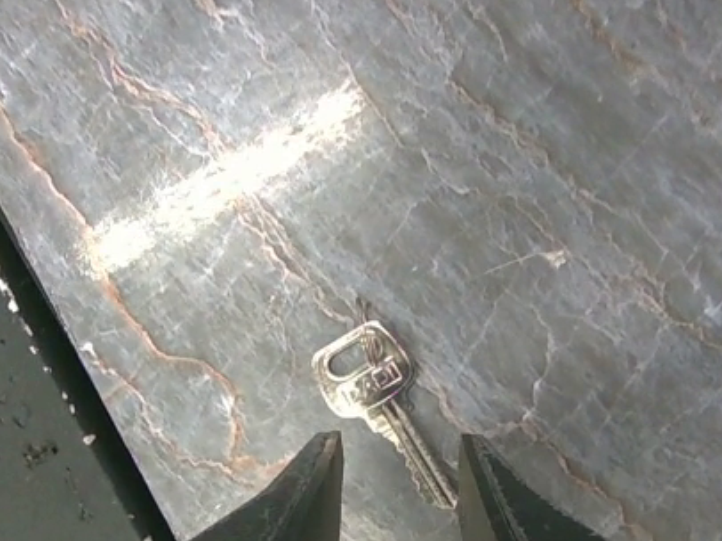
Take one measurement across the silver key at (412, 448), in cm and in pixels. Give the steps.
True size ~ 5.3 cm
Opposite edges: (340, 339), (453, 508)
Size in pixels = sqrt((453 - 340)**2 + (508 - 339)**2) = 203 px
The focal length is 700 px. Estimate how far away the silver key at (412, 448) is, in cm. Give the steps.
Distance = focal length * true size / size in pixels = 700 * 5.3 / 203 = 18.3 cm
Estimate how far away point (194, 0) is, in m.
0.17
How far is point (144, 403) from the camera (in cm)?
18.5
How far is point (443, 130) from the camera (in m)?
0.17
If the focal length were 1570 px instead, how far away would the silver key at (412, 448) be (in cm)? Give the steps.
Distance = focal length * true size / size in pixels = 1570 * 5.3 / 203 = 41.0 cm
